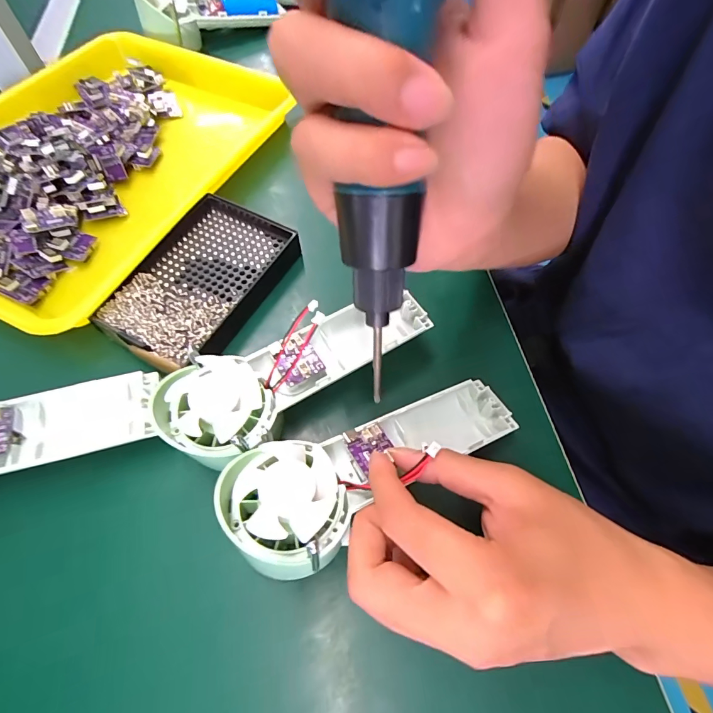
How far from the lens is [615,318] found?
0.25 metres

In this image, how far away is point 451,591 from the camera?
14.5cm

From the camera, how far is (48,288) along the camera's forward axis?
0.29 metres

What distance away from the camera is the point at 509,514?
16.8 cm

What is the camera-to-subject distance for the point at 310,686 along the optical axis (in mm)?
187

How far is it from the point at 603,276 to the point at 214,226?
0.29m

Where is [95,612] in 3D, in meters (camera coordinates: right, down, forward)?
(-0.147, 0.144, 0.214)

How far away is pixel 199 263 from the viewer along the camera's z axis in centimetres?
29.2

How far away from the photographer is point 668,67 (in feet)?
0.70

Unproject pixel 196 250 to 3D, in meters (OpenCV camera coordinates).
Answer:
(-0.125, -0.083, 0.299)

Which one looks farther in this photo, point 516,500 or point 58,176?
point 58,176

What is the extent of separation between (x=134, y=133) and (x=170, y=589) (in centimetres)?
38.8

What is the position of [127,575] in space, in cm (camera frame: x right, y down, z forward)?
(-13.6, 13.0, 22.6)

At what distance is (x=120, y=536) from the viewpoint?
23.7 cm

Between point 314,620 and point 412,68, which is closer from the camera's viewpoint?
point 412,68

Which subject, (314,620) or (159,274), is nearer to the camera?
(314,620)

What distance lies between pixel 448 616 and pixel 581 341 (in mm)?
216

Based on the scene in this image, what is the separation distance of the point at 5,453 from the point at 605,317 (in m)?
0.38

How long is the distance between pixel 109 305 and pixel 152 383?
7.8cm

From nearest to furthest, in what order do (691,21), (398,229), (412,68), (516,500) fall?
(412,68) < (398,229) < (516,500) < (691,21)

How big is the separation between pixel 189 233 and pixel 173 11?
12.03 inches

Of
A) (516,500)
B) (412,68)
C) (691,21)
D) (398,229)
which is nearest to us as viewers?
(412,68)

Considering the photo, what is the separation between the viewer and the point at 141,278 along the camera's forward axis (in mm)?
280
